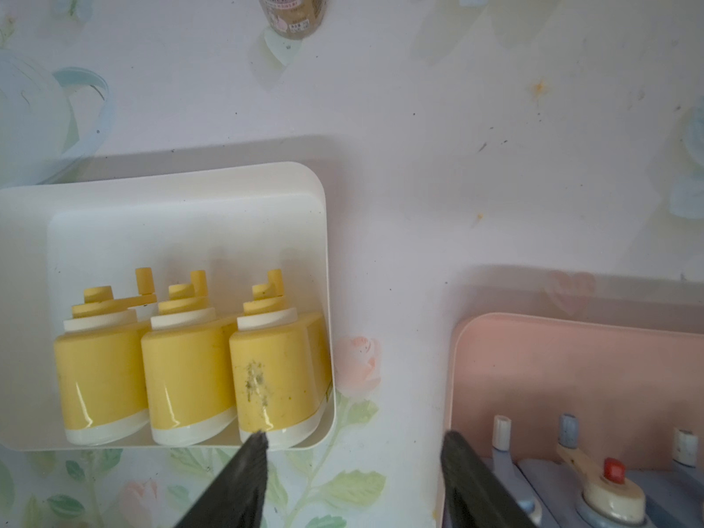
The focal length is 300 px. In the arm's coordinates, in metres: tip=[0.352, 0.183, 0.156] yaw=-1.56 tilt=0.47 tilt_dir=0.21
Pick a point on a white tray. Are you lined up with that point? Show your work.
White tray: at (234, 222)
Spot straight below the gripper: (374, 340)
Gap right in the picture ≈ -0.119 m
Gap up in the picture ≈ 0.089 m
Picture right, in the arm's axes = (cos(yaw), sin(yaw)) = (cos(-1.56), sin(-1.56)) = (0.011, -1.000)
Picture up, in the arm's axes = (-sin(yaw), cos(yaw)) = (1.000, 0.011)
Move = gap right × picture right + gap up × picture up = -0.119 × (0.011, -1.000) + 0.089 × (1.000, 0.011) = (0.088, 0.120) m
New position = tip + move = (0.352, 0.183) + (0.088, 0.120) = (0.440, 0.303) m
Length of the move = √(0.088² + 0.120²) = 0.149 m
Lined up (within 0.02 m)? 0.149 ≥ 0.02, so no
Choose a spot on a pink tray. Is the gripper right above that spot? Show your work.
Pink tray: at (639, 383)
Spot straight below the gripper: (374, 340)
Gap right in the picture ≈ 0.200 m
Gap up in the picture ≈ -0.024 m
Picture right, in the arm's axes = (cos(yaw), sin(yaw)) = (cos(-1.56), sin(-1.56)) = (0.011, -1.000)
Picture up, in the arm's axes = (-sin(yaw), cos(yaw)) = (1.000, 0.011)
Move = gap right × picture right + gap up × picture up = 0.200 × (0.011, -1.000) + (-0.024) × (1.000, 0.011) = (-0.022, -0.200) m
New position = tip + move = (0.352, 0.183) + (-0.022, -0.200) = (0.330, -0.017) m
Length of the move = √((-0.022)² + (-0.200)²) = 0.201 m
Lined up (within 0.02 m)? 0.201 ≥ 0.02, so no
